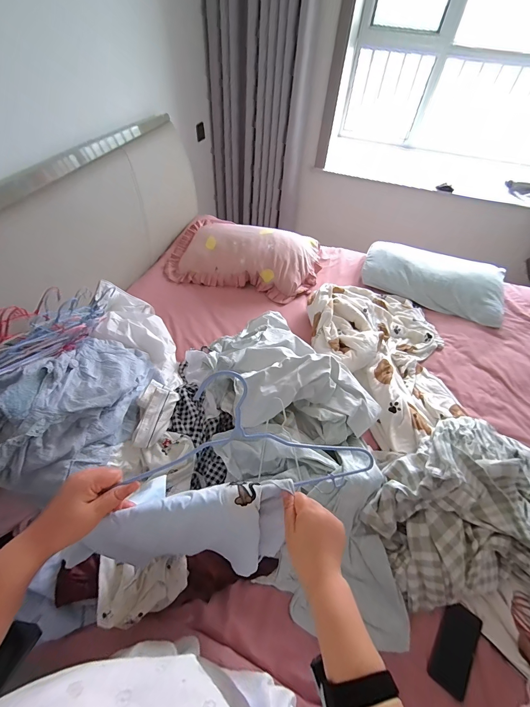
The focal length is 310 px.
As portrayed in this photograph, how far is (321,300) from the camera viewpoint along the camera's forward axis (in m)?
1.271

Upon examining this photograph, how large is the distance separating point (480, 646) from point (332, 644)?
650 millimetres

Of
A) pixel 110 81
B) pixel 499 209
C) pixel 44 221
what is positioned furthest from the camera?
pixel 499 209

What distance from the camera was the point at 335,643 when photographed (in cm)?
34.7

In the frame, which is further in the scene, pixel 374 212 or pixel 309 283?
pixel 374 212

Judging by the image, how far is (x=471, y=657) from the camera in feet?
2.276

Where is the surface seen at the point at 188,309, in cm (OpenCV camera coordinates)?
(-34.3, -19.5, 137.2)

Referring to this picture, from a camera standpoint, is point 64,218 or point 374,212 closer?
point 64,218

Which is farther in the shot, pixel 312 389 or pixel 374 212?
pixel 374 212

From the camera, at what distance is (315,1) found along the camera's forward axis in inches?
61.64

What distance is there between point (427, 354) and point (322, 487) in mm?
807

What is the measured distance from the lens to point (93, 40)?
113.7 cm

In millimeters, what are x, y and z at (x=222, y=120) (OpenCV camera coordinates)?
(-278, -1541, 2035)

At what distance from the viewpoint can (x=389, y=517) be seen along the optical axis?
765 millimetres

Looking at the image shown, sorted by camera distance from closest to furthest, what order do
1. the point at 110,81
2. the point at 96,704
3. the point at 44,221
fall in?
1. the point at 96,704
2. the point at 44,221
3. the point at 110,81

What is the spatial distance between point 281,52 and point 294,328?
1.623 meters

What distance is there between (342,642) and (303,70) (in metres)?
2.407

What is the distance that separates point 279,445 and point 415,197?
6.585 feet

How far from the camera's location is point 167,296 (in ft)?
4.564

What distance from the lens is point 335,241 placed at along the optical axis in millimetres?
2335

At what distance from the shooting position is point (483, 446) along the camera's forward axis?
34.55 inches

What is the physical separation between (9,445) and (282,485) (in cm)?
64.3

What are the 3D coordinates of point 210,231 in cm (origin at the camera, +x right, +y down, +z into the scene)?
(-26.9, -60.0, 151.4)
